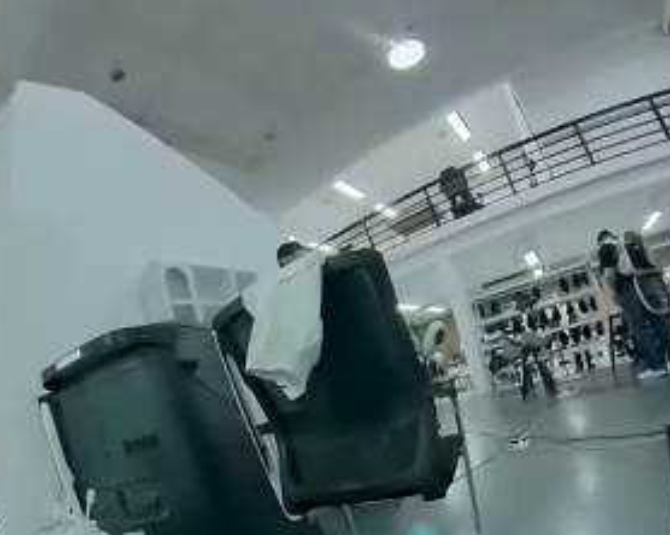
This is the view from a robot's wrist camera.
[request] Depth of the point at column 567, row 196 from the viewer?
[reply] 4.87 m
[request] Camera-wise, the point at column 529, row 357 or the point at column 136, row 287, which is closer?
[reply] The point at column 136, row 287
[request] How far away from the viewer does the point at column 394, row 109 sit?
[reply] 5.94 m
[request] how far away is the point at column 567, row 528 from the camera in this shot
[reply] 0.93 m
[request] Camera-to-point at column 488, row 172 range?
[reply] 5.71 m
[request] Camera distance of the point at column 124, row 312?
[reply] 2.15 m
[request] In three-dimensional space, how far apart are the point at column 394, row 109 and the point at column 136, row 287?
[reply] 4.96 m
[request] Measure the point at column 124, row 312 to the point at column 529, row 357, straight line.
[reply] 4.51 m
